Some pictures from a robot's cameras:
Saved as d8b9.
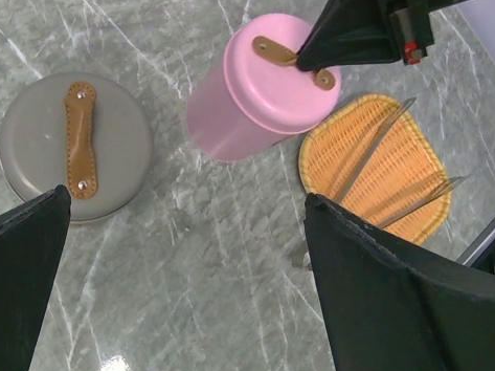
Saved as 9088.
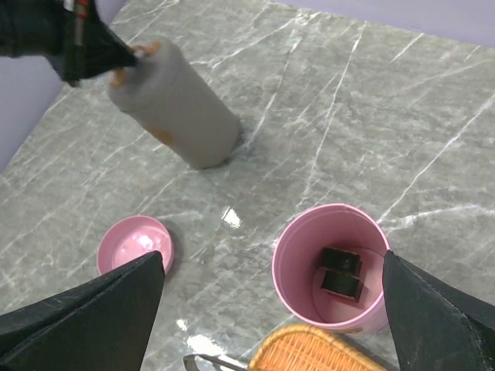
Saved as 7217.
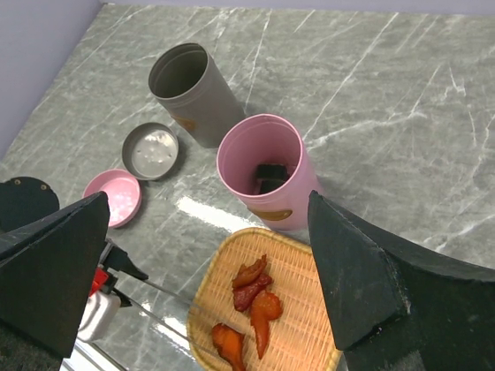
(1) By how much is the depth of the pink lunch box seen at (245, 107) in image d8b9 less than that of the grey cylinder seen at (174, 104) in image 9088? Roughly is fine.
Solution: 13 cm
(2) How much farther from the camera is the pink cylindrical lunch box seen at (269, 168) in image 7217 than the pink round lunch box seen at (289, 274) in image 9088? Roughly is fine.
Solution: 12 cm
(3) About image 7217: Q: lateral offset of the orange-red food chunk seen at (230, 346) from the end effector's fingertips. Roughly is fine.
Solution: 2 cm to the right
